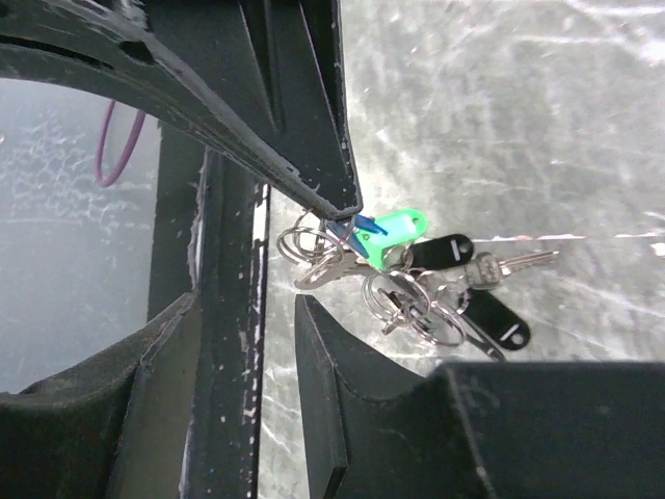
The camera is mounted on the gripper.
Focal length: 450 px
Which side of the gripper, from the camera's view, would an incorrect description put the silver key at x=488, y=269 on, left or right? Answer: left
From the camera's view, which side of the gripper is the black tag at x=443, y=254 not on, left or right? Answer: left
